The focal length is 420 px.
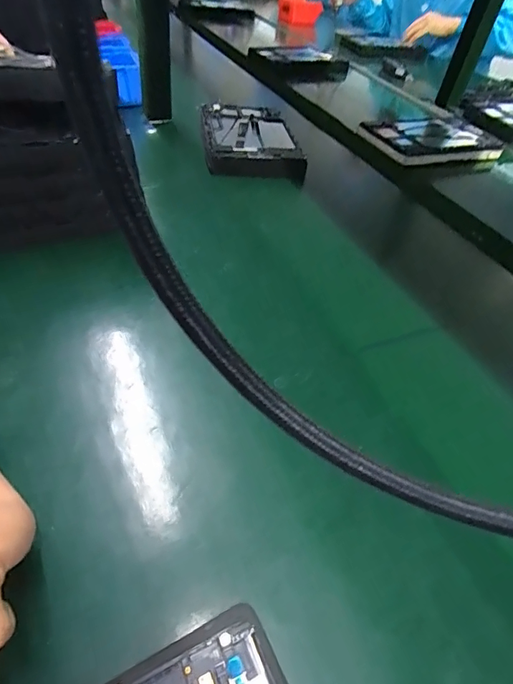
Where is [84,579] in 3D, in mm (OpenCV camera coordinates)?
(-103, 143, 251)

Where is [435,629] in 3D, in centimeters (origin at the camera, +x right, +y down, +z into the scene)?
(10.6, 17.0, 24.8)

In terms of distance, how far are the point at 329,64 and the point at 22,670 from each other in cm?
135.9

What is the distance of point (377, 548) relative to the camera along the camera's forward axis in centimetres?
27.4

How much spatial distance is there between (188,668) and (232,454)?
128 millimetres

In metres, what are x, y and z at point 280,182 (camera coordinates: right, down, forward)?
(0.038, -0.251, 0.657)

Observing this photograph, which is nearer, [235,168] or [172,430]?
[172,430]

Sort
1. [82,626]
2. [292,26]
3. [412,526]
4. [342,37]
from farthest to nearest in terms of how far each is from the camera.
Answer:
[292,26], [342,37], [412,526], [82,626]

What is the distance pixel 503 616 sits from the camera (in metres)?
0.255

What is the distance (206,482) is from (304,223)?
51.0 centimetres

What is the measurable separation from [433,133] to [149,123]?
0.560 metres

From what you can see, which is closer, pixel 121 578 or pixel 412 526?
pixel 121 578

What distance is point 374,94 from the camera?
4.885 feet

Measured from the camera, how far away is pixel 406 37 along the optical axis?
122.4 centimetres

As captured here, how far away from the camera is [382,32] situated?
4.725 ft

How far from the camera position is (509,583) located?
0.269 meters

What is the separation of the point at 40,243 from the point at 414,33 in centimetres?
129.0

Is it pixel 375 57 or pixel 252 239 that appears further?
pixel 375 57

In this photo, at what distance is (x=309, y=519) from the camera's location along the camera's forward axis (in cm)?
28.2

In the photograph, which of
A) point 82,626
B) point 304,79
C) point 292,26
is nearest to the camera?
point 82,626

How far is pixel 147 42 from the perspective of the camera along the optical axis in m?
0.631

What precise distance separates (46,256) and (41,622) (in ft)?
1.220

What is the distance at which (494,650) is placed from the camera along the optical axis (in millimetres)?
243
